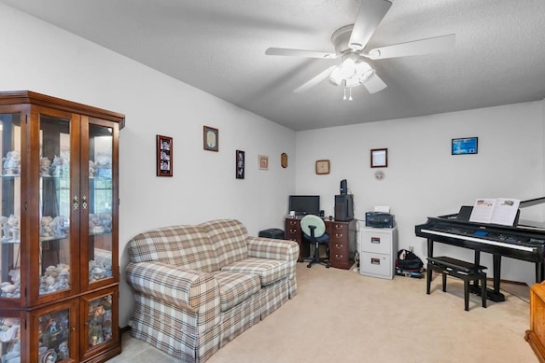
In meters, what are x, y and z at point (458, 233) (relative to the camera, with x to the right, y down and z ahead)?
(2.14, 0.60, 2.99)

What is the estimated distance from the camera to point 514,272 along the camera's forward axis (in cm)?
344

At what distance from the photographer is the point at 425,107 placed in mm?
3688

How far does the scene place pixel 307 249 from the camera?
4744 millimetres

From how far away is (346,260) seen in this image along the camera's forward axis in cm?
411

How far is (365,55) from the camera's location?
1.83 m

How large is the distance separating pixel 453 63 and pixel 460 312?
244 centimetres

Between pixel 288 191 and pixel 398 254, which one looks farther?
pixel 288 191

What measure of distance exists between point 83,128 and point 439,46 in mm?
2337

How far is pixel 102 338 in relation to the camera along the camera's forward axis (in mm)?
1953

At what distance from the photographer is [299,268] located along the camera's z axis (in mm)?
4184

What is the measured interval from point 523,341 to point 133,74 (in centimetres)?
409

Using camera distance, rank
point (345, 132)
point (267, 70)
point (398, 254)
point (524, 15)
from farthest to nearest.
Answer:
point (345, 132), point (398, 254), point (267, 70), point (524, 15)

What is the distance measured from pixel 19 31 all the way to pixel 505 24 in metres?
3.28

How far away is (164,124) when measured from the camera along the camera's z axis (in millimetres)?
2754

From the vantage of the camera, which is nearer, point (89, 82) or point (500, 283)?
point (89, 82)

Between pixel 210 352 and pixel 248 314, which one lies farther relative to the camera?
pixel 248 314

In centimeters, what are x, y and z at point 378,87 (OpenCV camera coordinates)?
(88, -78, 220)

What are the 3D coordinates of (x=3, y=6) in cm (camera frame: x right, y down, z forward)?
(-172, -112, 175)

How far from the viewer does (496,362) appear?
74.1 inches

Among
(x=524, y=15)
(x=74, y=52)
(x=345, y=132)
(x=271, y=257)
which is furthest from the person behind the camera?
(x=345, y=132)

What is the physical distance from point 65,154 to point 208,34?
1.31m

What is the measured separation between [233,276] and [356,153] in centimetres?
320
